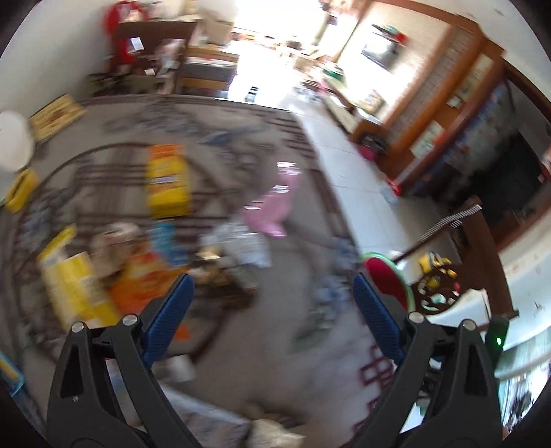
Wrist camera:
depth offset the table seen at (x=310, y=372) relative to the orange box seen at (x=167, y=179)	-5.4 cm
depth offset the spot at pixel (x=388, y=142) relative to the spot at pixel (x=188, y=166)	186.7 cm
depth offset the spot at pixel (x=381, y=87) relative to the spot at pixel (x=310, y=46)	-123.7 cm
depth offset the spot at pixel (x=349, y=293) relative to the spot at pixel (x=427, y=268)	-121.6 cm
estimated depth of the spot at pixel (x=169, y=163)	31.1 cm
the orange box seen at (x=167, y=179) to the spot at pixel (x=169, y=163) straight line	3.6 cm
